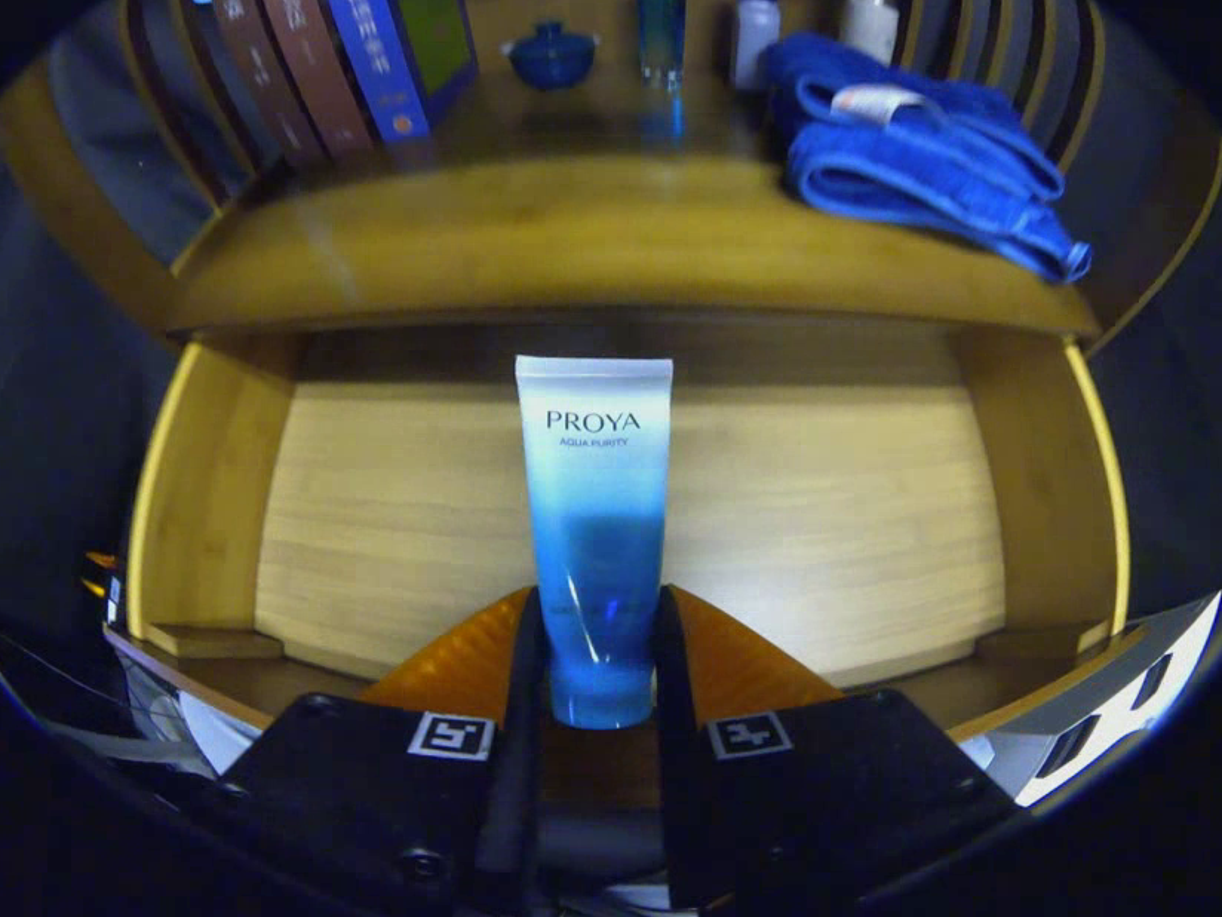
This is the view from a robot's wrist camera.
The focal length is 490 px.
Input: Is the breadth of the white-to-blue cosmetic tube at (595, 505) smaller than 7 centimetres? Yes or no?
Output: Yes.
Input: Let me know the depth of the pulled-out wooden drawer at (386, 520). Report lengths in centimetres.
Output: 27.3 centimetres.
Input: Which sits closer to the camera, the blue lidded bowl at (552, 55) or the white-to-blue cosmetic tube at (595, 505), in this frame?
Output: The white-to-blue cosmetic tube.
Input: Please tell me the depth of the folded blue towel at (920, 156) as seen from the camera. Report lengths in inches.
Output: 6.3 inches.
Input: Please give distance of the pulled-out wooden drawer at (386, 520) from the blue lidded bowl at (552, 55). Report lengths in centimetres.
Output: 38.2 centimetres.
